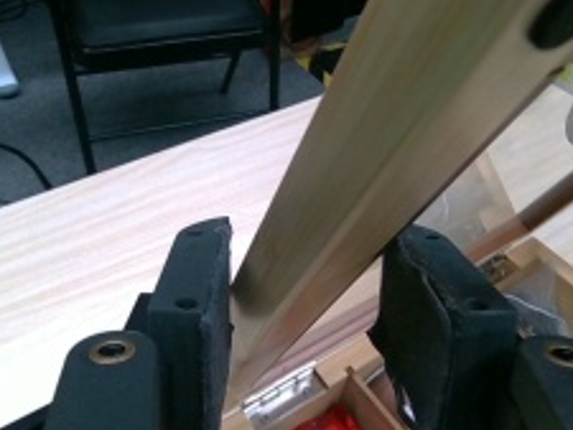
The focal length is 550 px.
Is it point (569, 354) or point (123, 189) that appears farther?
point (123, 189)

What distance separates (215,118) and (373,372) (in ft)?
4.513

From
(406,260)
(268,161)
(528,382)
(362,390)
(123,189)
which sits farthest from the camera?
(268,161)

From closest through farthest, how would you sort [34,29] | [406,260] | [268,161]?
[406,260]
[268,161]
[34,29]

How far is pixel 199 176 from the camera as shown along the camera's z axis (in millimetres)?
450

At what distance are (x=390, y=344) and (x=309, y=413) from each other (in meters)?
0.166

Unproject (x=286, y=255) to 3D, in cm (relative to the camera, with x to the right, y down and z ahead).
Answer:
(0.0, 0.7, 8.9)

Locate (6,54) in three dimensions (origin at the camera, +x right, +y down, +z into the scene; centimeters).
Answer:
(-88.2, -50.4, 171.7)

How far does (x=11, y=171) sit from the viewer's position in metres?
1.349

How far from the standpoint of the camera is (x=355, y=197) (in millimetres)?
68

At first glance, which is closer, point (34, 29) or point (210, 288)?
point (210, 288)

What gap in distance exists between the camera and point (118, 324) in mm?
342

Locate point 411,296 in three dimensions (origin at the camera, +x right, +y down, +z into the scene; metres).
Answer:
(0.020, 0.013, 0.089)

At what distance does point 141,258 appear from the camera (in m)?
0.382

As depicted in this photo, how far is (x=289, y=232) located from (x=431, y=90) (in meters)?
0.038

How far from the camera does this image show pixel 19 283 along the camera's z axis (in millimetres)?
356

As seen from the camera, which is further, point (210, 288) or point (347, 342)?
point (347, 342)

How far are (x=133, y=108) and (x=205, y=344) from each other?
1.600 m

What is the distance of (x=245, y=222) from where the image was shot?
0.417m

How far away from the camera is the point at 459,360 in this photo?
0.246ft

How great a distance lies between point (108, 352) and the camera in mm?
68

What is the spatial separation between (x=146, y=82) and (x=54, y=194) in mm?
1346

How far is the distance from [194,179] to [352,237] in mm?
380
